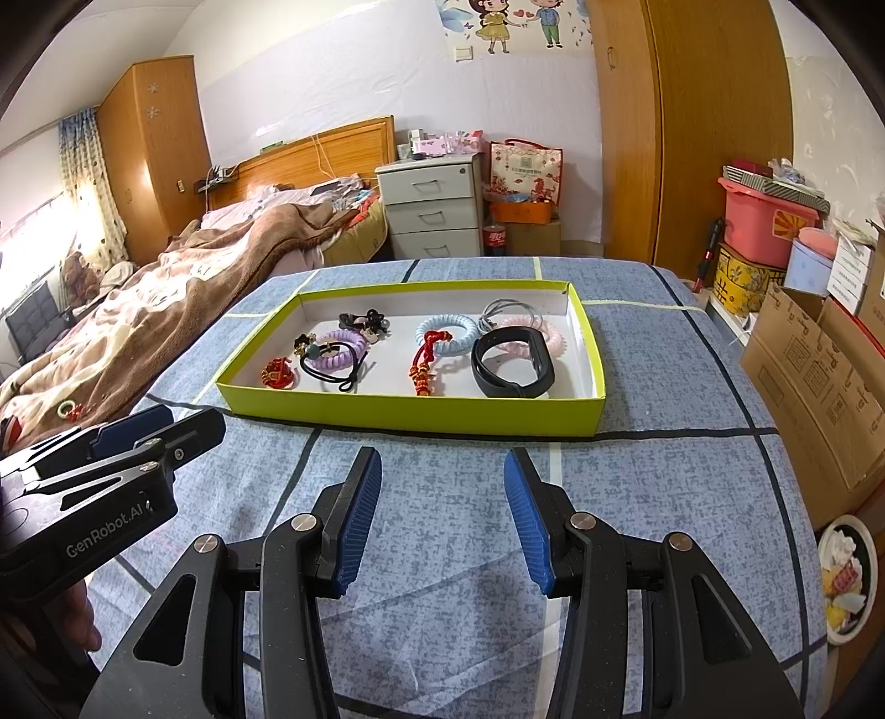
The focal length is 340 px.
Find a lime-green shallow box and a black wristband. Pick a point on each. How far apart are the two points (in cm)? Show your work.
Lime-green shallow box: pixel (382, 400), depth ≈ 19.6 cm
Black wristband: pixel (490, 383), depth ≈ 21.9 cm
Difference in the image plane ≈ 6.7 cm
Depth difference = 21.9 − 19.6 = 2.3 cm
Straight-line distance = √(difference in the image plane² + depth difference²) = √(6.7² + 2.3²) = 7.1 cm
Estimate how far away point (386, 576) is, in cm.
14.3
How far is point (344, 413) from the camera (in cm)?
21.0
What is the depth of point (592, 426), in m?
0.184
